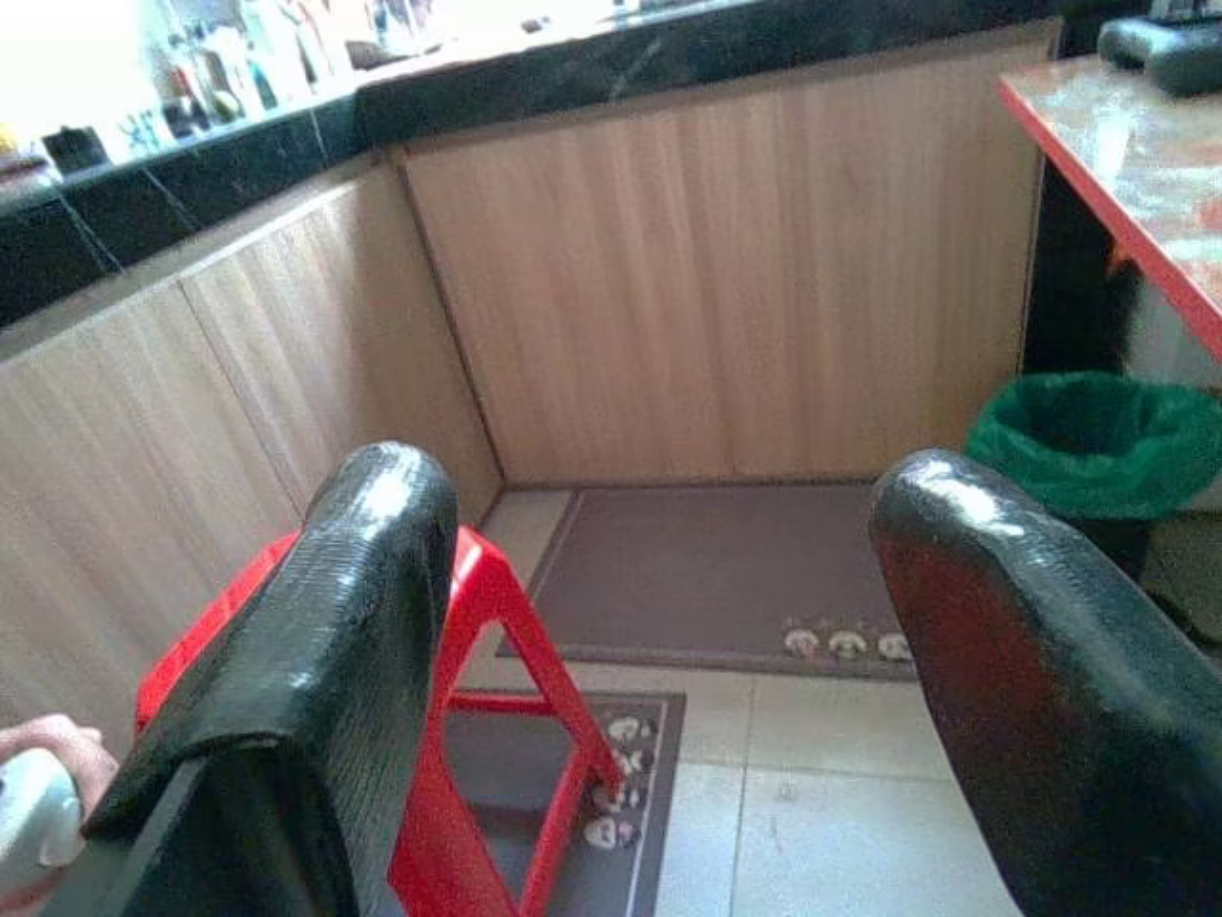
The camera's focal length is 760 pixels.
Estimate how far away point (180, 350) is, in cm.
85.0
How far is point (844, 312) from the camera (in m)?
1.219
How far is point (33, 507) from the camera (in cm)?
69.8
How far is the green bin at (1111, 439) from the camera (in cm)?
93.2
